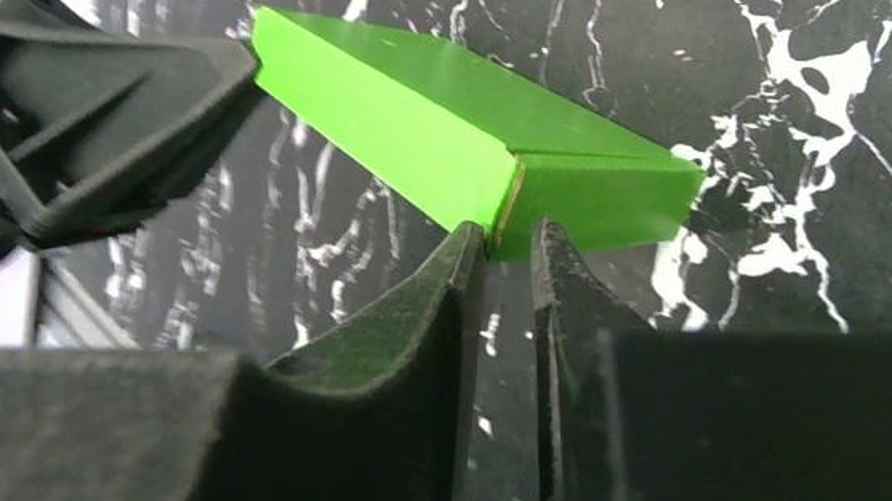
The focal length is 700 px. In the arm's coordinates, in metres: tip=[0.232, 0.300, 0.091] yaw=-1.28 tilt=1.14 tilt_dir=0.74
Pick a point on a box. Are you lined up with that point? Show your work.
Box: at (482, 146)
Where the gripper would land, going straight down: (625, 231)
Error right in the picture ≈ -0.005 m
Error up in the picture ≈ 0.019 m
Picture right, in the arm's axes = (cos(yaw), sin(yaw)) = (cos(-1.28), sin(-1.28)) = (0.287, -0.958)
Picture up, in the arm's axes = (-sin(yaw), cos(yaw)) = (0.958, 0.287)
Move = error right · picture right + error up · picture up = -0.005 · (0.287, -0.958) + 0.019 · (0.958, 0.287) = (0.017, 0.010) m
Goal = tip + move = (0.232, 0.300) + (0.017, 0.010) = (0.249, 0.310) m
Distance to move = √(0.017² + 0.010²) = 0.01972 m
Lined up (within 0.02 m)? 0.01972 < 0.02, so yes
